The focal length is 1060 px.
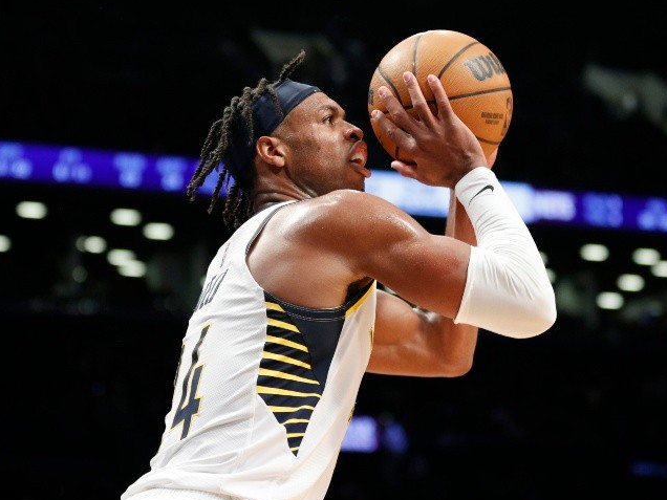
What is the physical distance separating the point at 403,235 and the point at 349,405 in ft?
1.84

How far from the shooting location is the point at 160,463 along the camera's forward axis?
10.1ft

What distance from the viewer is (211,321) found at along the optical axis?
3.22 m

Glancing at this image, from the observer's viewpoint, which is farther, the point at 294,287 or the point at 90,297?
the point at 90,297

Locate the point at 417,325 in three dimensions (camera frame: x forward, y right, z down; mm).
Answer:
(3908, 312, 279)

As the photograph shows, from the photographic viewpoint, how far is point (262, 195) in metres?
3.74

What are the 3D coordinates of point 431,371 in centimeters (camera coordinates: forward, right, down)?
(392, 36, 45)

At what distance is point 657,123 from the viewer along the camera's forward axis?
15952mm

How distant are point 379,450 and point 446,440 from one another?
0.86 meters

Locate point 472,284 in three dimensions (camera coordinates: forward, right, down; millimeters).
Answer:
(2993, 394, 98)

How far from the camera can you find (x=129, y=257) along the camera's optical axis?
1497 cm

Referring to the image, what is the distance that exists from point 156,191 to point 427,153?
1001 centimetres

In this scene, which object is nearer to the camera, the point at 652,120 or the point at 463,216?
the point at 463,216

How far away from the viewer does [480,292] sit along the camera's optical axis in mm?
2991

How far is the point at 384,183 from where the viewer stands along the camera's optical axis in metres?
12.5

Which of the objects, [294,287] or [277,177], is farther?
[277,177]

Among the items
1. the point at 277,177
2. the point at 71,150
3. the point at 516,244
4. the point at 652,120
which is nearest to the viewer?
the point at 516,244

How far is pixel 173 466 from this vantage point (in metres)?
3.00

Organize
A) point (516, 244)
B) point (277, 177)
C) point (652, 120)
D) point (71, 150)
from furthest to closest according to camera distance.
1. point (652, 120)
2. point (71, 150)
3. point (277, 177)
4. point (516, 244)

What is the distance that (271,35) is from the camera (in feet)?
48.9

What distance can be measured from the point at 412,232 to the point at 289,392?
583 millimetres

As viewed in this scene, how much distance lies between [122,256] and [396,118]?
12.0 meters

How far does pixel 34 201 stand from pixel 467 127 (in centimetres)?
1120
